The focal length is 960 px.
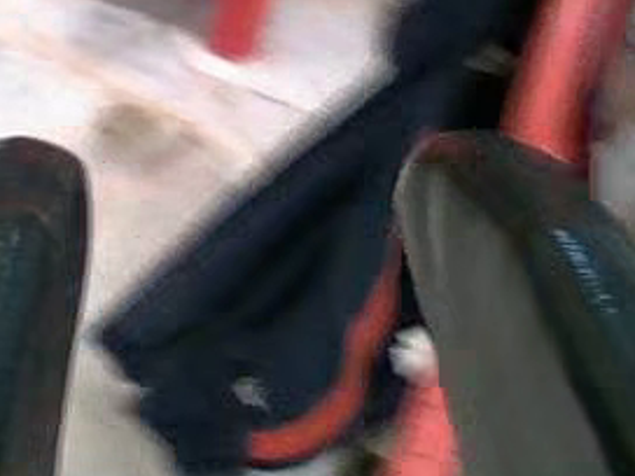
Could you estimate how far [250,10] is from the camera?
108.0cm

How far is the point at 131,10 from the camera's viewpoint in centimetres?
108.1

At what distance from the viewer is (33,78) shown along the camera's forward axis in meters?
0.994

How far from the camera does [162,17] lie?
3.585 feet

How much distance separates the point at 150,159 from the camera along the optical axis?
1002 millimetres

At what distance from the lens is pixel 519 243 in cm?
7.8

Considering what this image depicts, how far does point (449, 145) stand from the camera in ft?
0.323

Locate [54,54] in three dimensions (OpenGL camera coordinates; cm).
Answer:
(-29.4, 20.5, -101.7)

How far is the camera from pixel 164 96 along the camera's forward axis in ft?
3.425

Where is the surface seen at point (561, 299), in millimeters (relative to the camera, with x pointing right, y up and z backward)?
(17, -4, -72)

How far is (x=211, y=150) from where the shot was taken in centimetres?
103.5
